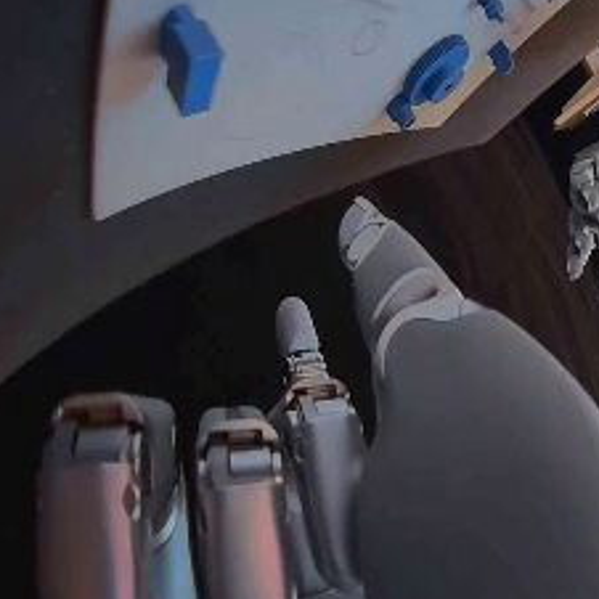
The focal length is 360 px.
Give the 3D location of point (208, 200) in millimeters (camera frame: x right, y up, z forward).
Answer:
(-63, 55, 245)

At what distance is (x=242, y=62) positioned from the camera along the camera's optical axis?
0.498 ft

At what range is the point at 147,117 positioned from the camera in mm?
143

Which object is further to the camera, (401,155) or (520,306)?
(520,306)

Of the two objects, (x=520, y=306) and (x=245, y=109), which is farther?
(x=520, y=306)

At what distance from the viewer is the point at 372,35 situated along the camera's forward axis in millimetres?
187

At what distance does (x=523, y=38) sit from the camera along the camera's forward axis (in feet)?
0.96

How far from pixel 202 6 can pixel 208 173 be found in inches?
3.95

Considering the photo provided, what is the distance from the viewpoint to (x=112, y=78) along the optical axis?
0.12 m

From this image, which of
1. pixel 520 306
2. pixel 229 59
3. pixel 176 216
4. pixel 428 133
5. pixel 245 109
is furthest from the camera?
pixel 520 306

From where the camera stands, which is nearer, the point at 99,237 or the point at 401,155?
the point at 99,237

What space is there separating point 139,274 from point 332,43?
0.18 metres

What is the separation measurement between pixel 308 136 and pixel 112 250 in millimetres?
142

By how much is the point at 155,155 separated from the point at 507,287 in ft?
3.94

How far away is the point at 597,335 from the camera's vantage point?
5.364 ft

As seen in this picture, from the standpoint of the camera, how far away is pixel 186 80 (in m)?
0.11

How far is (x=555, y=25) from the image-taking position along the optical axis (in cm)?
29.8

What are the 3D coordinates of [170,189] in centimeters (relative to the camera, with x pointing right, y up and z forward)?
(-7.5, 5.2, 20.4)

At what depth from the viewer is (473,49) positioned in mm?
266

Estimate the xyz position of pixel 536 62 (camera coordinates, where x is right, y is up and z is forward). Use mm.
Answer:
(311, 288, 396)

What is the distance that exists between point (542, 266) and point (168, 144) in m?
1.67

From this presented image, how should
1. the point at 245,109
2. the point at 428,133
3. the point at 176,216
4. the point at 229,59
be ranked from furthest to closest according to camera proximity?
the point at 428,133, the point at 176,216, the point at 245,109, the point at 229,59

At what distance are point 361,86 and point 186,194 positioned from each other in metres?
0.13
